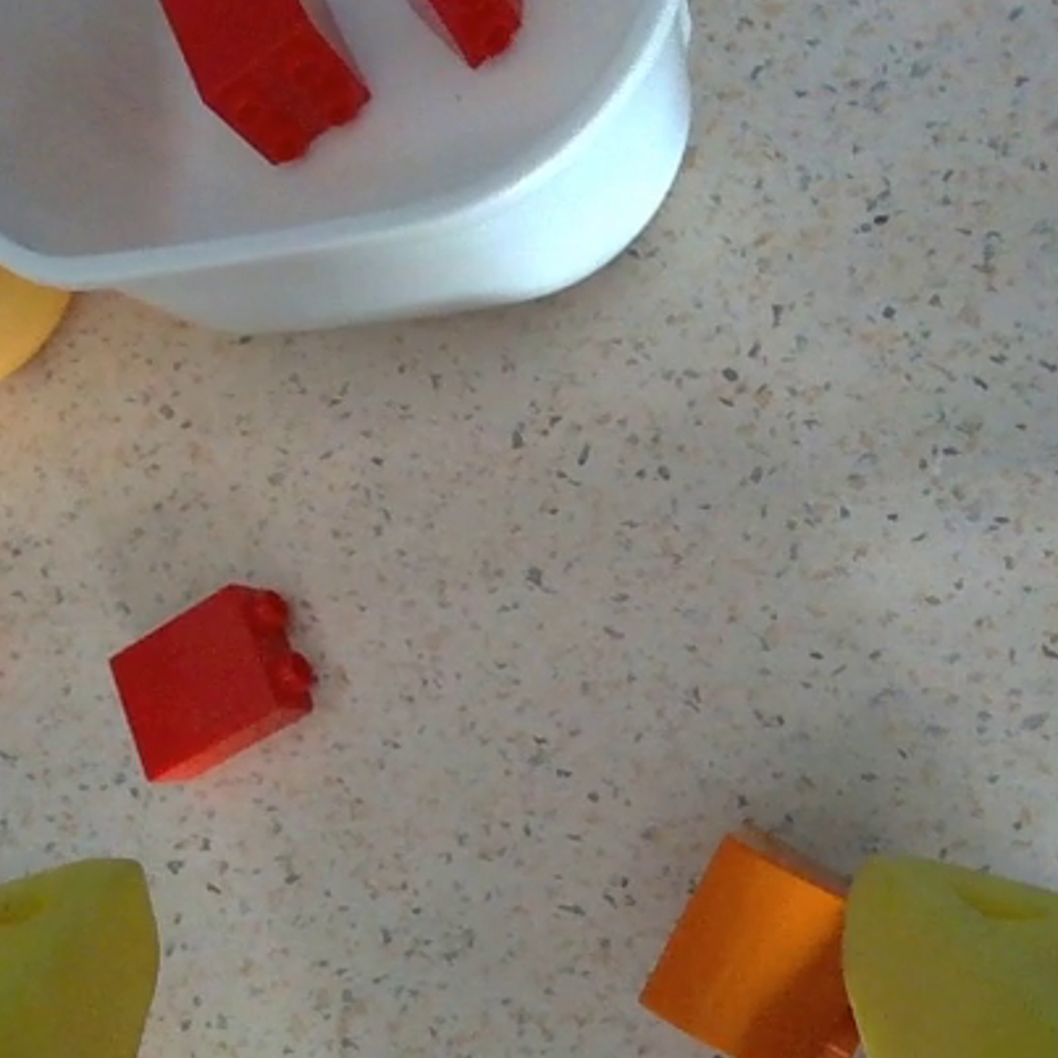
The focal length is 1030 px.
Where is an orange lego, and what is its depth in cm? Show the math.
Pixel: (757, 959)
Opposite edges: (729, 1057), (826, 871)
Size in the image = √((826 - 729)² + (1057 - 871)²) = 210 px
True size ≈ 3.4 cm
Distance from the camera = focal length · true size / size in the image = 1030 · 3.4 / 210 = 16.7 cm
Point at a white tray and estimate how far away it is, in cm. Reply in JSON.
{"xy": [429, 216], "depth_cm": 17.1}
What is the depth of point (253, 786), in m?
0.238
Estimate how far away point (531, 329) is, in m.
0.234
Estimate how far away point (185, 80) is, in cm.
27.9
